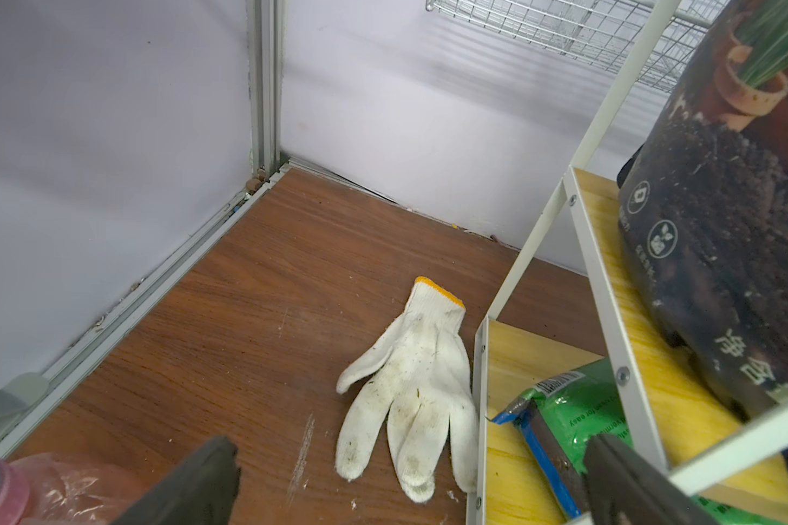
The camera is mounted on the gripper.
Q: Hauling the green packet at 568,410 over to the white glove, which side of the green packet at 568,410 is the leading side, left or right?
A: Left
Q: As the camera sees it, are both 'the gripper isn't left of the green packet at 568,410' and 'the green packet at 568,410 isn't right of the gripper' true?
A: No
